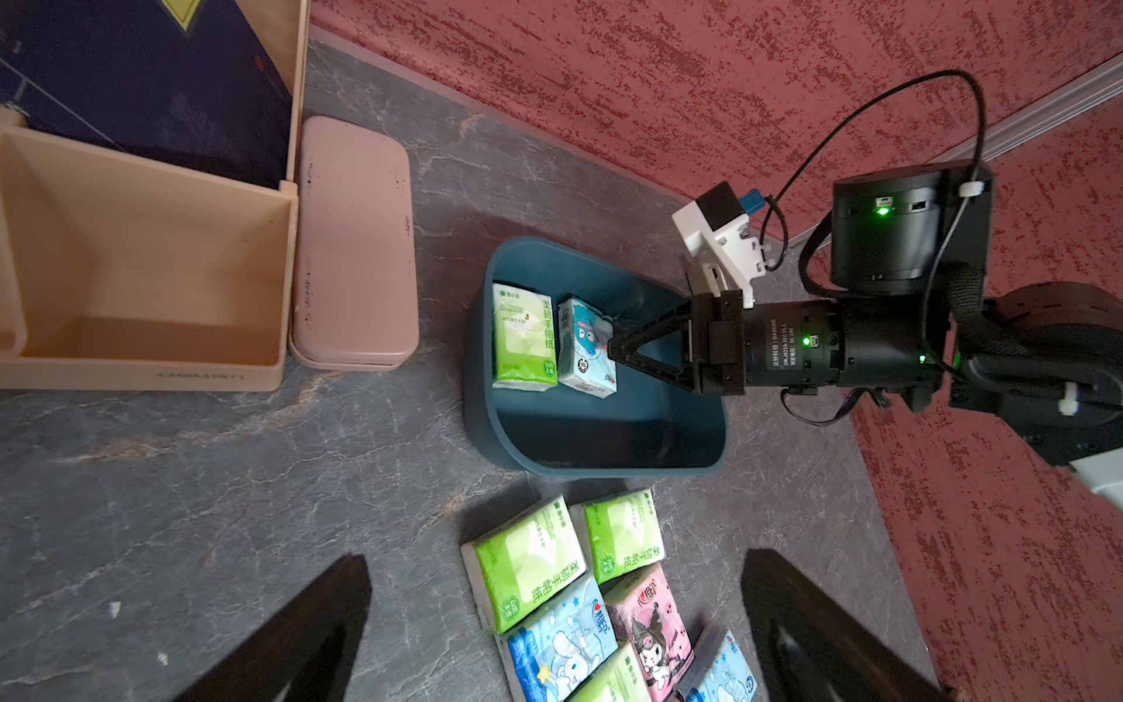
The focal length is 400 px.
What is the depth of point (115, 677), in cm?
16.7
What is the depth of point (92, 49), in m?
0.15
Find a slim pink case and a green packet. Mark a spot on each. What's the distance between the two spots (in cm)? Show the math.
Slim pink case: at (357, 269), depth ≈ 24.9 cm
Green packet: at (524, 561), depth ≈ 25.4 cm
Gap in the image plane ≈ 20.4 cm
Depth gap = 25.4 - 24.9 = 0.5 cm
Straight-line distance = sqrt(gap in the image plane^2 + depth gap^2) = sqrt(20.4^2 + 0.5^2) = 20.4 cm
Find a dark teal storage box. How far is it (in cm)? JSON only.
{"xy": [559, 432], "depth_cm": 33.0}
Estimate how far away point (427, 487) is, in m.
0.26
